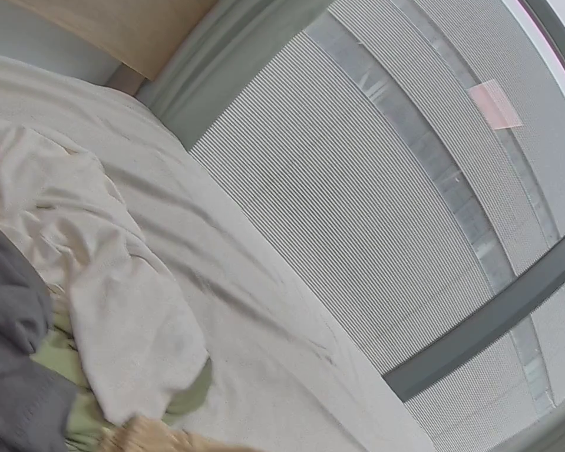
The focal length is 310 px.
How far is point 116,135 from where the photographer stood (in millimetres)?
543

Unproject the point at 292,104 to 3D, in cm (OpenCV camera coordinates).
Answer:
(4.5, -45.1, 114.8)

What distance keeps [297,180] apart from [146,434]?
1.116 meters

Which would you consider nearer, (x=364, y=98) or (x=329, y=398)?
(x=329, y=398)

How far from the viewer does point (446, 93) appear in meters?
1.150

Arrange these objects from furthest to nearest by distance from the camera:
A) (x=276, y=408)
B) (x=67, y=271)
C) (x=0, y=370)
(x=276, y=408)
(x=67, y=271)
(x=0, y=370)

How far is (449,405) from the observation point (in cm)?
133.1

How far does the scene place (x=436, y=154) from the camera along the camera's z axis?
3.909ft

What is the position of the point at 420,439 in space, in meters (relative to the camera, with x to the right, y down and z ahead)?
(0.598, 0.800, 0.990)

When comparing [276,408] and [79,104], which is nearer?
[276,408]

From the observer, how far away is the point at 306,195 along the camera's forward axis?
1186 mm

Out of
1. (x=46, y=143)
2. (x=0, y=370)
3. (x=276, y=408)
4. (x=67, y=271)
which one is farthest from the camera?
(x=276, y=408)

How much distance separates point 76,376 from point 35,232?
9.8cm

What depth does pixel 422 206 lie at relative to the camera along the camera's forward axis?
3.995 ft

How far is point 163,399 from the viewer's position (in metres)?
0.181

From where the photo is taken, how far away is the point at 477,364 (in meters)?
1.290

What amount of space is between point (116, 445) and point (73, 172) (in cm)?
20.0

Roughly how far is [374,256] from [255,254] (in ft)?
2.179

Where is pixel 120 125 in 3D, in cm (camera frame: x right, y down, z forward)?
(-33.7, -23.6, 61.3)

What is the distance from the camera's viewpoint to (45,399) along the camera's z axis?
3.98 inches

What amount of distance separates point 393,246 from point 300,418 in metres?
1.000

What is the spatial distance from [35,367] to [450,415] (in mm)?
1837

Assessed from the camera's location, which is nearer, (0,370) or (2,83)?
(0,370)
